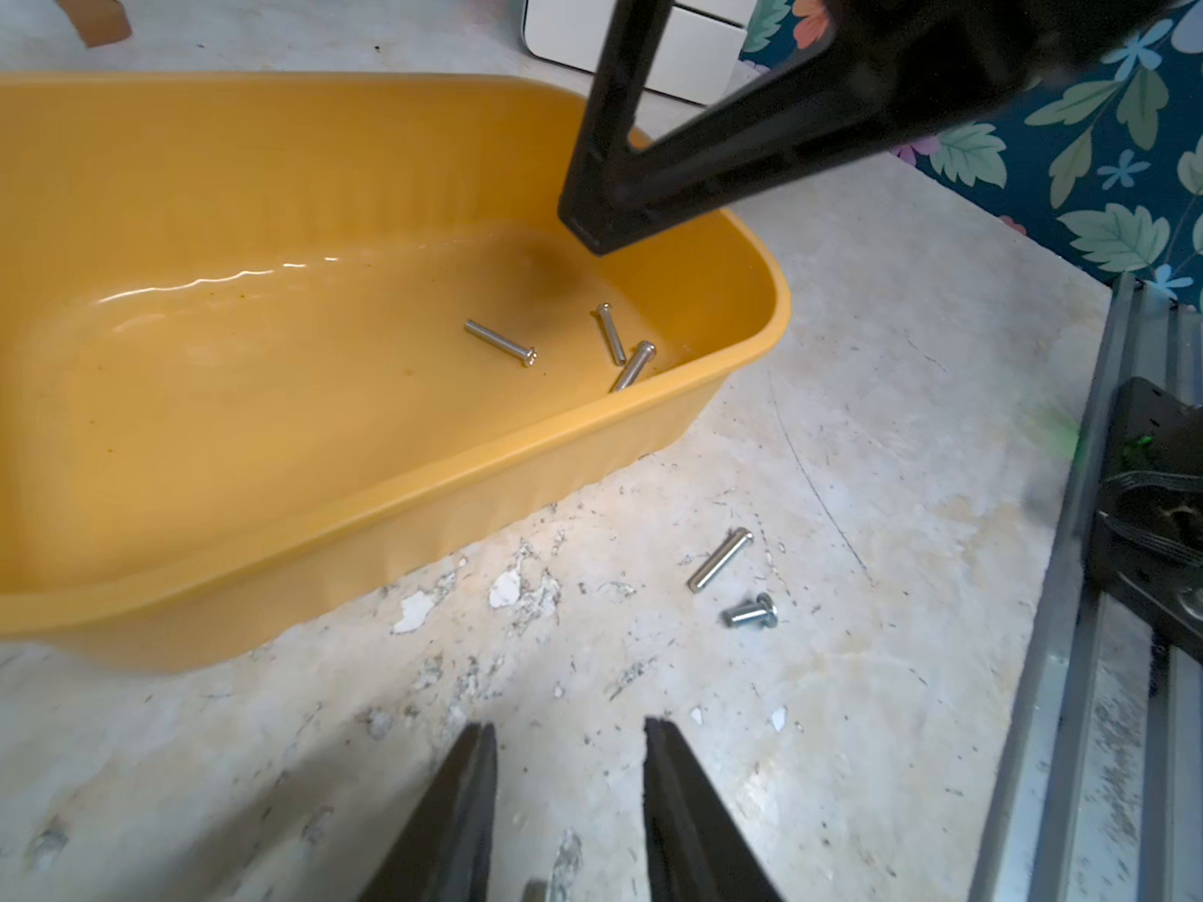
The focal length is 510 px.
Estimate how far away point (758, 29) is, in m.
0.558
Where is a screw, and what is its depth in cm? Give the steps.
Position in the image: (477, 330)
Endpoints: (468, 320), (535, 360)
Span in pixels = √((535 − 468)² + (360 − 320)²) = 78 px
Real span ≈ 3.2 cm
Distance = focal length × real span ÷ span in pixels = 510 × 3.2 ÷ 78 = 20.9 cm
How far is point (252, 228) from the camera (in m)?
0.191
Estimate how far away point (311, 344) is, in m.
0.193
